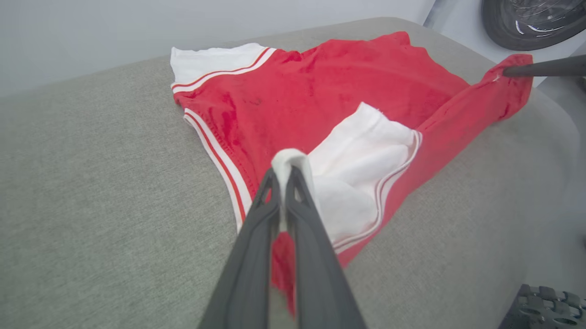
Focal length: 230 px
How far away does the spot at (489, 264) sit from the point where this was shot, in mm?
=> 199
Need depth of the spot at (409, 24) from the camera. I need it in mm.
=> 537
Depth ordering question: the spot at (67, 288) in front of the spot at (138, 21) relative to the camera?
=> yes
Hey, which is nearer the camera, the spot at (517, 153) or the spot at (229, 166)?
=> spot at (229, 166)
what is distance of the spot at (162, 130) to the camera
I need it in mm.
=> 232
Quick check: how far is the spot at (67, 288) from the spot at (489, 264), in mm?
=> 340
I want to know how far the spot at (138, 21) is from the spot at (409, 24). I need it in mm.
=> 605
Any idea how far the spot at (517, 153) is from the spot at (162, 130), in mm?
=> 445
